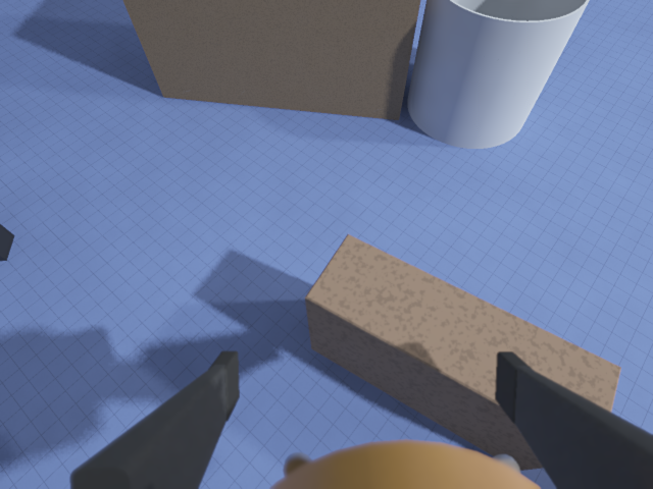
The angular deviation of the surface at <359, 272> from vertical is 90 degrees.
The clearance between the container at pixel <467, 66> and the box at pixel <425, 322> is 17.2 cm.
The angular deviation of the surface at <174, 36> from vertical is 0 degrees.
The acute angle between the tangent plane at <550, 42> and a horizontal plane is 90 degrees.
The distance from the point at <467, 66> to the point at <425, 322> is 20.4 cm.
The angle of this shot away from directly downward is 31 degrees.
